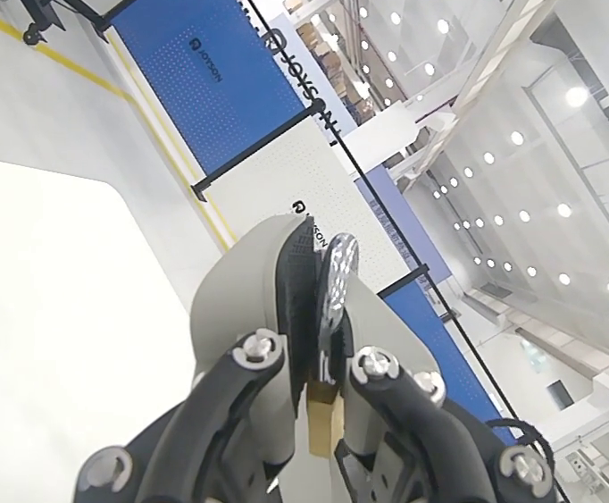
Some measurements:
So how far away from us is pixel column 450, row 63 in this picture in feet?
17.9 ft
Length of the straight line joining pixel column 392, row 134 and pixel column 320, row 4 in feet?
7.3 ft
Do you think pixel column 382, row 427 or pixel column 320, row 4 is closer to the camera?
Pixel column 382, row 427
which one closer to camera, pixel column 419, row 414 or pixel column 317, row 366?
Pixel column 419, row 414
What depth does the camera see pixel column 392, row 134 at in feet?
17.8 ft
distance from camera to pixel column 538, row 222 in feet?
19.0 ft
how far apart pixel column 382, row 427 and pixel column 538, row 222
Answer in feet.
21.6 ft
